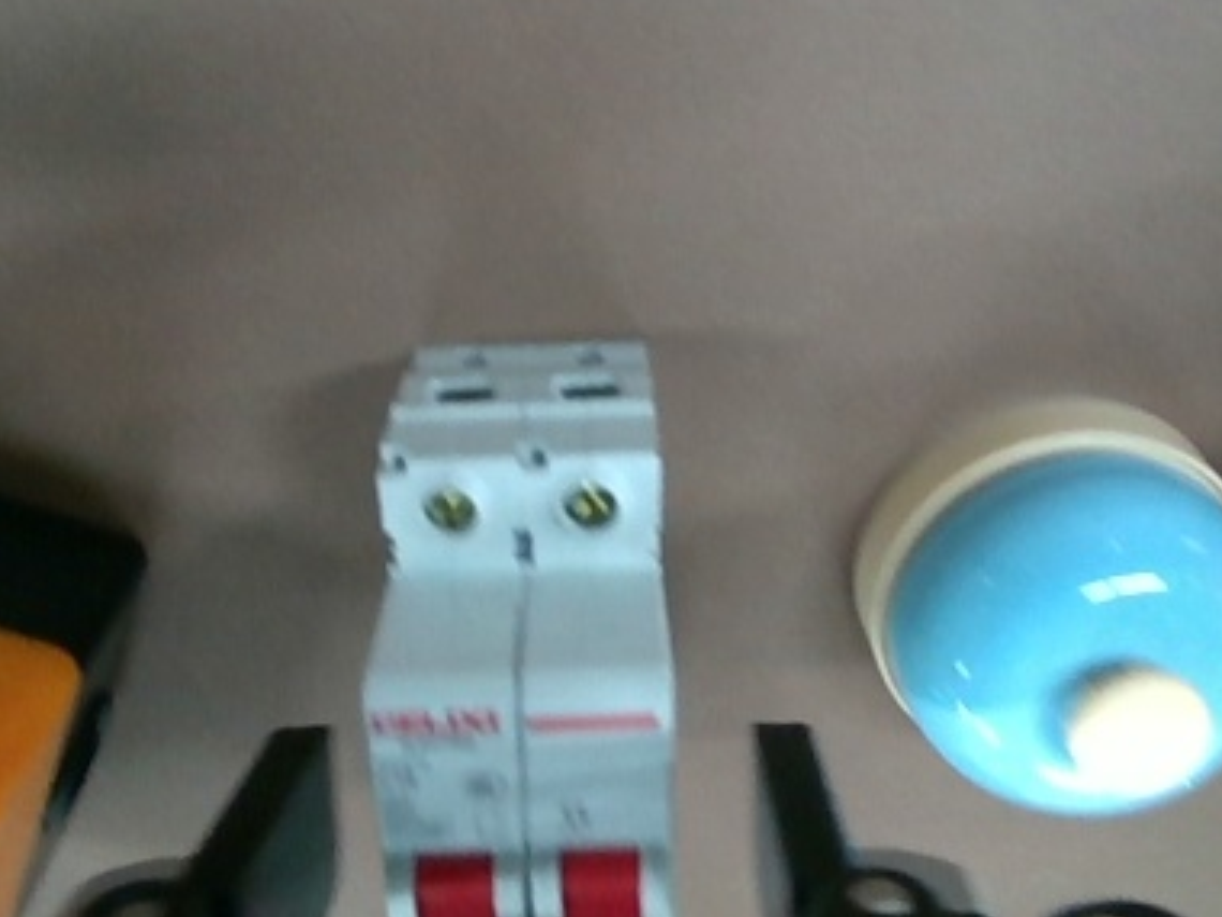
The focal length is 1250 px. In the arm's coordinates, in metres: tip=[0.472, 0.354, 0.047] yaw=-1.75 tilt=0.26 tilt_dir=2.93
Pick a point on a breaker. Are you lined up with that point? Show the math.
Breaker: at (525, 680)
Where the gripper would land: (540, 783)
Error right in the image ≈ 0.000 m
Error up in the image ≈ 0.023 m
Image right, in the arm's axes = (cos(yaw), sin(yaw)) = (cos(-1.75), sin(-1.75)) = (-0.178, -0.984)
Image up, in the arm's axes = (-sin(yaw), cos(yaw)) = (0.984, -0.178)
Move = error right × image right + error up × image up = 0.000 × (-0.178, -0.984) + 0.023 × (0.984, -0.178) = (0.023, -0.004) m
Target = tip + move = (0.472, 0.354) + (0.023, -0.004) = (0.495, 0.350) m
Length of the move = √(0.023² + (-0.004)²) = 0.023 m
Lined up (within 0.02 m)? 0.023 ≥ 0.02, so no
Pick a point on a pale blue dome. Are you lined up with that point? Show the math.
Pale blue dome: at (1072, 600)
Where the gripper would land: (540, 783)
Error right in the image ≈ 0.073 m
Error up in the image ≈ 0.016 m
Image right, in the arm's axes = (cos(yaw), sin(yaw)) = (cos(-1.75), sin(-1.75)) = (-0.178, -0.984)
Image up, in the arm's axes = (-sin(yaw), cos(yaw)) = (0.984, -0.178)
Move = error right × image right + error up × image up = 0.073 × (-0.178, -0.984) + 0.016 × (0.984, -0.178) = (0.003, -0.075) m
Target = tip + move = (0.472, 0.354) + (0.003, -0.075) = (0.475, 0.279) m
Length of the move = √(0.003² + (-0.075)²) = 0.075 m
Lined up (within 0.02 m)? 0.075 ≥ 0.02, so no
